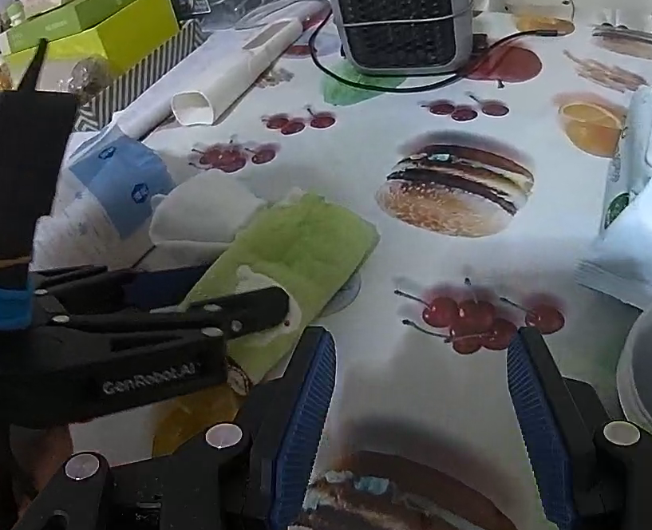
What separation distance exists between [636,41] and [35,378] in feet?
1.78

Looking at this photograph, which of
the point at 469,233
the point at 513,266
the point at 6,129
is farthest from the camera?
the point at 469,233

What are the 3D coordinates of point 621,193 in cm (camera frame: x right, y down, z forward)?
(14.7, -3.4, 21.2)

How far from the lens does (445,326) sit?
0.765ft

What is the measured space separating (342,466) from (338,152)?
22.7 centimetres

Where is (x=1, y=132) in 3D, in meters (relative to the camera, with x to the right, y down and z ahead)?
(-0.098, -0.035, 0.118)

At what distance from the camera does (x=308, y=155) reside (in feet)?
1.18

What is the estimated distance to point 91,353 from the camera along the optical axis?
0.456ft

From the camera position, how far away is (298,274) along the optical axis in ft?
0.81

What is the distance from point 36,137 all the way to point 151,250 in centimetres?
20.9

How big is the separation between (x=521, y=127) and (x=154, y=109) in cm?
39.2

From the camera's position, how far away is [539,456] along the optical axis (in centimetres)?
8.3

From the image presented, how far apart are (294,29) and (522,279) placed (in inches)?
16.63

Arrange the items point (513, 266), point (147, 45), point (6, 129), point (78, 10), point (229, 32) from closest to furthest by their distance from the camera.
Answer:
1. point (6, 129)
2. point (513, 266)
3. point (78, 10)
4. point (147, 45)
5. point (229, 32)

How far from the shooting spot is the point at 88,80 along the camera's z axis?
1.590 ft

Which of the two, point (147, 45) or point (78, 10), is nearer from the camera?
point (78, 10)

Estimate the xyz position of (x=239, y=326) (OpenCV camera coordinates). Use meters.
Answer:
(-0.037, 0.026, 0.206)

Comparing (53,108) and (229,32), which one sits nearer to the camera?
(53,108)

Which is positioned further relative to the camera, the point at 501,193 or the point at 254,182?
the point at 254,182

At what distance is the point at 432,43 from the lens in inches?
14.52

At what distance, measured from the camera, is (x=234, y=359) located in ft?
0.72

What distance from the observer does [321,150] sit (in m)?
0.36

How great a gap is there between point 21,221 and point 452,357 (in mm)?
185
